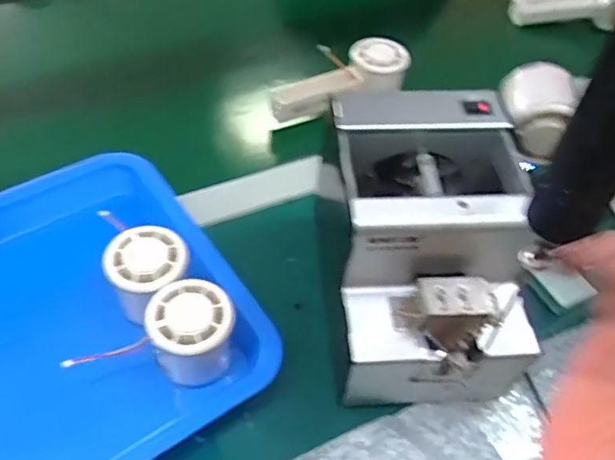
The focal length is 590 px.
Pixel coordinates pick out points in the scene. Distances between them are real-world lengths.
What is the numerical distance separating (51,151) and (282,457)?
1.40 meters

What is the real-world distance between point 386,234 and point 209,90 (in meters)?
1.38

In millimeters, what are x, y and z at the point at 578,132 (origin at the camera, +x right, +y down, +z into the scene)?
(116, -41, 252)

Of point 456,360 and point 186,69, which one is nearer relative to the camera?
point 456,360

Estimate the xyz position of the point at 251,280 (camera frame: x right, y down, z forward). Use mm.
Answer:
(-47, 42, 498)

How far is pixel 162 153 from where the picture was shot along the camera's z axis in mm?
1698

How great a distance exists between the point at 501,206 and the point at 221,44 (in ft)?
4.35

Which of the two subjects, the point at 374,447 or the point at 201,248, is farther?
the point at 201,248

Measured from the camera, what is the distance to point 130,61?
1.50m

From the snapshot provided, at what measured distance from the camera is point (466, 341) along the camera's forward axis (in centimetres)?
38.2

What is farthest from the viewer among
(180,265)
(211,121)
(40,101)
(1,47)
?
(211,121)

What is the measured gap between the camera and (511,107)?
1.535ft

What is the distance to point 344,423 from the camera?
42.2 centimetres

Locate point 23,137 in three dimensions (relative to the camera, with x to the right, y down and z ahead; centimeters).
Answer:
(-74.9, -24.4, 154.1)

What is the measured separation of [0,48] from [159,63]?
0.37 meters

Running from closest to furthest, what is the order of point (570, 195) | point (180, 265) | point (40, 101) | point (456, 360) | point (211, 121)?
point (570, 195)
point (456, 360)
point (180, 265)
point (40, 101)
point (211, 121)

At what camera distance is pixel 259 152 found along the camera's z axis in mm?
1729

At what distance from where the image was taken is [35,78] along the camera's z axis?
1.46m

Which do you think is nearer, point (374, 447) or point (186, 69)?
point (374, 447)

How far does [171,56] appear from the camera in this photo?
1.54m

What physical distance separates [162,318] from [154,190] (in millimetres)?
146

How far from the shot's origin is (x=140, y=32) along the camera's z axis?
1468mm

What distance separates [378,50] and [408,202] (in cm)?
30.7
